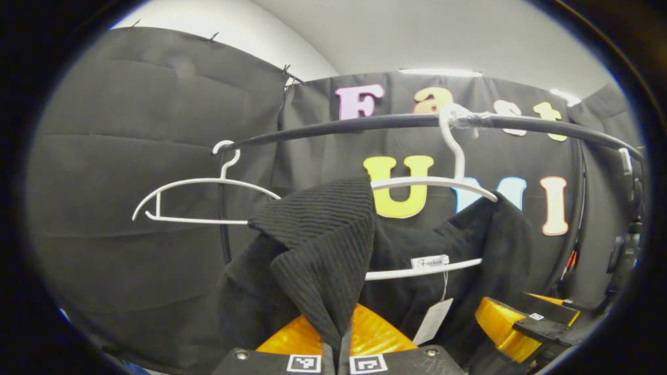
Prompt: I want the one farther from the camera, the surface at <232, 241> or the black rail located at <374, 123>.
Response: The surface at <232, 241> sits farther back.

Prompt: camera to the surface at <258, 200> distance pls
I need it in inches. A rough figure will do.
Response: Maybe 45 in.

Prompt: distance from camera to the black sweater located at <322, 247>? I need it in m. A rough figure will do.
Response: The camera is 0.10 m from the black sweater located at <322, 247>.

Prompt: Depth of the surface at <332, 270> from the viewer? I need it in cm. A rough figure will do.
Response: About 10 cm from the camera.

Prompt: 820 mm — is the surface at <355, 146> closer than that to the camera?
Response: No

